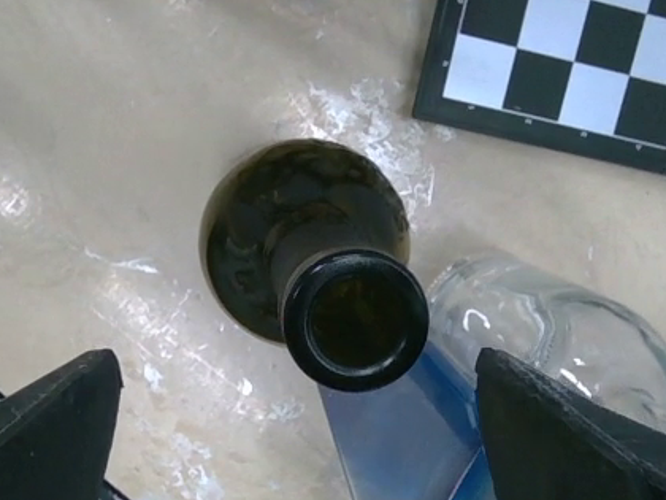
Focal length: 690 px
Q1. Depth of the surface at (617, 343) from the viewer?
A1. 30.1 cm

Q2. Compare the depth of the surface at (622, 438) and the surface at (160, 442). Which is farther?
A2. The surface at (160, 442)

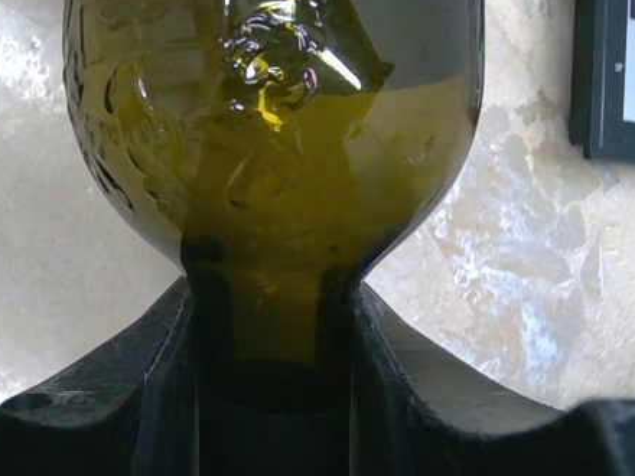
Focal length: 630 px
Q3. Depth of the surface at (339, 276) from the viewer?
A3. 11.2 cm

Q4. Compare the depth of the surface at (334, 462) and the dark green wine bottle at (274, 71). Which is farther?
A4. The surface at (334, 462)

